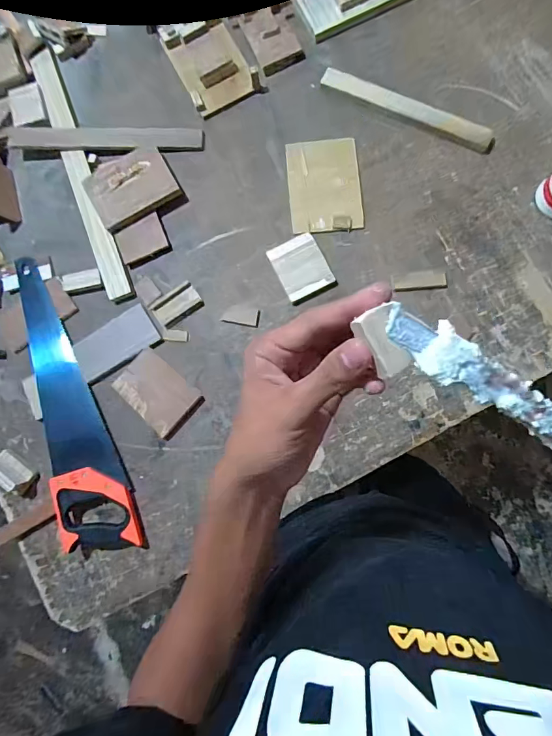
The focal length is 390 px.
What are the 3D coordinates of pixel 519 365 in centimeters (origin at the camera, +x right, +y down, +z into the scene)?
(40.6, -0.5, 65.0)

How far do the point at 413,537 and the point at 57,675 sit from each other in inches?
67.91

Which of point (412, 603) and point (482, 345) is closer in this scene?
point (412, 603)

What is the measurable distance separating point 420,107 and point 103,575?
0.990m

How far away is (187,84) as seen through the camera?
71.0cm

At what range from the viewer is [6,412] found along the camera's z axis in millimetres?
701

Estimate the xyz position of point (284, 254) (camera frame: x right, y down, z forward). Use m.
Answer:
(0.014, -0.198, 0.679)

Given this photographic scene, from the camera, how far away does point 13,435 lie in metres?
0.695

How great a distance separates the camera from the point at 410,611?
0.280 m

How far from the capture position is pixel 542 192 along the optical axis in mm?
667

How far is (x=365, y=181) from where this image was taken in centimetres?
70.2

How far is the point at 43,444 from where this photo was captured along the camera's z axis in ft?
2.241

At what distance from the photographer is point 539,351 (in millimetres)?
649

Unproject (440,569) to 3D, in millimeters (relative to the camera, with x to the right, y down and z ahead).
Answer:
(136, 166, 321)

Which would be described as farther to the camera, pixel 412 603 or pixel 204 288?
pixel 204 288

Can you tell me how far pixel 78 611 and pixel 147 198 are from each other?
724 mm

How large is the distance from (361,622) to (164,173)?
718 mm

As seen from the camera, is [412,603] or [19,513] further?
[19,513]

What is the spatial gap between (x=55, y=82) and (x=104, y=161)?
18.8 centimetres

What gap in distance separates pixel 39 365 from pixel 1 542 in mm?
305

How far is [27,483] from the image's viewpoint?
0.681 m
